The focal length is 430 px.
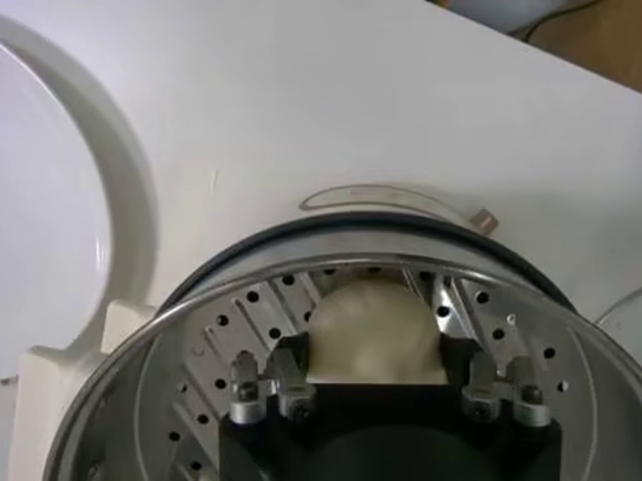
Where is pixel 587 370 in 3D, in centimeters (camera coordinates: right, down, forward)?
(15.5, 7.5, 23.5)

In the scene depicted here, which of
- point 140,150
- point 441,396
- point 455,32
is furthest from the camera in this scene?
point 140,150

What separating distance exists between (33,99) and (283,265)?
11.08 inches

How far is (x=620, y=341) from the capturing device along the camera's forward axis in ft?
1.258

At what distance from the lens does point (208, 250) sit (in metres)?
0.392

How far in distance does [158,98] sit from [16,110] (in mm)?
109

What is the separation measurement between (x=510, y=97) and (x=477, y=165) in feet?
0.197

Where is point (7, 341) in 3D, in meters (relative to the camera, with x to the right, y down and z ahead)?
(-0.285, 0.093, 0.412)

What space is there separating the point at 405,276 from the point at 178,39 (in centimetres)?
26.0

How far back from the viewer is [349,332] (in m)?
0.218

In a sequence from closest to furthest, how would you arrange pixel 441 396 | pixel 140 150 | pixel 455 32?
pixel 441 396
pixel 455 32
pixel 140 150

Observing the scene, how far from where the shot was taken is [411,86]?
1.125 feet

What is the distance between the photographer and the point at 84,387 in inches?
6.83

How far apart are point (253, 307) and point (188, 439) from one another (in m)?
0.102

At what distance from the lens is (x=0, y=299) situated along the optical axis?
1.340 ft

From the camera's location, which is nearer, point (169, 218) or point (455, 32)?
point (455, 32)

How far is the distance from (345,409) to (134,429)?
18.2 cm

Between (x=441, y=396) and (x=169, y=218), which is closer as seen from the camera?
(x=441, y=396)

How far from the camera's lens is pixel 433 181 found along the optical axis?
1.187 feet

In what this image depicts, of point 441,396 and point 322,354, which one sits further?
point 322,354

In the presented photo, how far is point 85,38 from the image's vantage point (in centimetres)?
35.0

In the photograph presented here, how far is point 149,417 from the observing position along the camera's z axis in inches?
10.61

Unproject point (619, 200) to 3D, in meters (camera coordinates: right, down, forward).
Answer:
(0.262, -0.035, 0.354)
